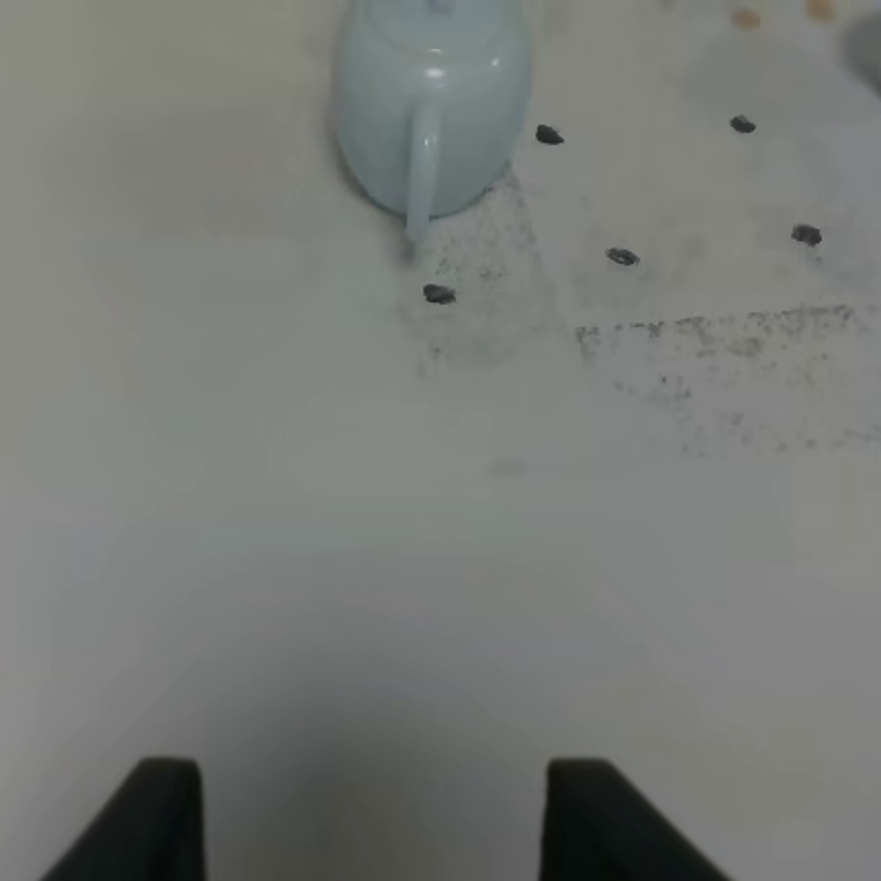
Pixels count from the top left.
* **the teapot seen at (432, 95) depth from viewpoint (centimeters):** 40.0
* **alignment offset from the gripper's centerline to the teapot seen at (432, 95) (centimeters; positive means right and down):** 2.6, -3.8
